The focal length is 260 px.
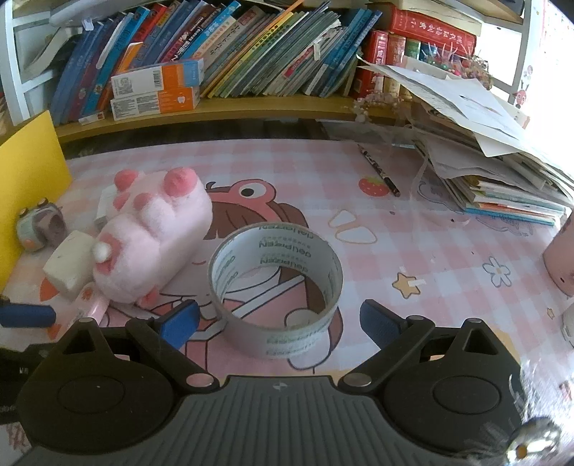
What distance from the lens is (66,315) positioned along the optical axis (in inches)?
6.52

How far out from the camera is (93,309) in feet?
0.512

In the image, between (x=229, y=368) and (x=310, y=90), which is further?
(x=310, y=90)

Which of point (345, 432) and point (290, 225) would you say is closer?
point (345, 432)

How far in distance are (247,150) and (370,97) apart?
233mm

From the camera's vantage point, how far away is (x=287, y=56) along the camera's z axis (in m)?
0.365

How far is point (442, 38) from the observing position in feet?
1.081

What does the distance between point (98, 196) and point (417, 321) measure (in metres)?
0.347

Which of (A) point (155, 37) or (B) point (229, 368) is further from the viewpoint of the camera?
(A) point (155, 37)

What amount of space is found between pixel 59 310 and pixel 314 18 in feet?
1.664

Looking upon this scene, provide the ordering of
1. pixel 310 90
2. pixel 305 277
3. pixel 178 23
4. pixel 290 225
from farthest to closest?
pixel 310 90 → pixel 178 23 → pixel 305 277 → pixel 290 225

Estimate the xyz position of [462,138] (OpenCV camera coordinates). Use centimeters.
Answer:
(23.1, -12.5, 25.9)

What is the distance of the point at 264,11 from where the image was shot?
0.318m

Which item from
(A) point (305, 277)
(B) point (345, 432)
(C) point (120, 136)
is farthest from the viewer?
(C) point (120, 136)

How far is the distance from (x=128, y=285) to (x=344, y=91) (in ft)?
1.528

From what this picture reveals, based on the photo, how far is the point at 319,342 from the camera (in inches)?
6.70

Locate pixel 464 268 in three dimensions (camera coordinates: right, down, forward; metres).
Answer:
(0.185, 0.029, 0.217)

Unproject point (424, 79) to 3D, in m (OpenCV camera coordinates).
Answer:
(0.192, -0.208, 0.264)

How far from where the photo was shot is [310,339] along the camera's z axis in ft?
0.490

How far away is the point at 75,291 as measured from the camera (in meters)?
0.168

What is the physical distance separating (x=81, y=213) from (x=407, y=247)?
361 millimetres

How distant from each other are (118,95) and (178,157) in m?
0.166

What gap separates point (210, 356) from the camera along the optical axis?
16.0 centimetres
